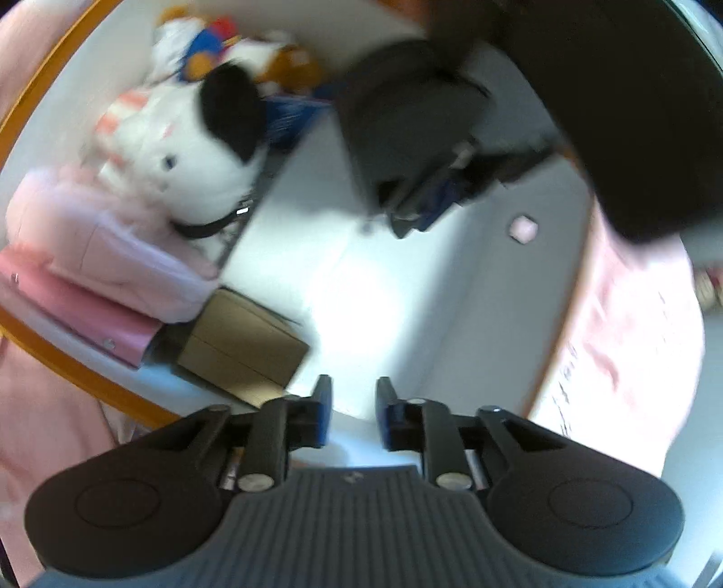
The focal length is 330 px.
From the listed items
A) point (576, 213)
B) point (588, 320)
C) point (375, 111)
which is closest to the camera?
point (375, 111)

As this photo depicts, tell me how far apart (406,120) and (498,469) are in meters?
0.134

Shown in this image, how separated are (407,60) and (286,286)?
17.8 cm

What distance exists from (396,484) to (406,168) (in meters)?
0.159

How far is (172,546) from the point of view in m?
0.036

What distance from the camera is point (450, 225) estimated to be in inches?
11.31

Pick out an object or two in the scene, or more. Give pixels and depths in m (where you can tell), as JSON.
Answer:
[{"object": "white plush dog", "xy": [198, 149]}, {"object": "brown carton", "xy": [244, 339]}, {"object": "white box", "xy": [475, 294], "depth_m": 0.287}]

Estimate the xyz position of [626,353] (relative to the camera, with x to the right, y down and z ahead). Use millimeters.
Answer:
(380, 69, 359)

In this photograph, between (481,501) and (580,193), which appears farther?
(580,193)

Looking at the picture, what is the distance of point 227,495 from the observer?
0.173 ft

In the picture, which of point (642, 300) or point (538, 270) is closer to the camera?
point (538, 270)

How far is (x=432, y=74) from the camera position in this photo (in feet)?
0.350

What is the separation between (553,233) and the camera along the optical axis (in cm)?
22.6

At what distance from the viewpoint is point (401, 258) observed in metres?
0.275

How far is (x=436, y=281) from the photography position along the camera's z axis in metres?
0.286

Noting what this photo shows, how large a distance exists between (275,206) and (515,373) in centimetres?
20.6

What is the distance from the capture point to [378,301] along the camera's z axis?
27.2cm

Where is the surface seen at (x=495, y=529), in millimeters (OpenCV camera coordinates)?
(22, 35, 41)
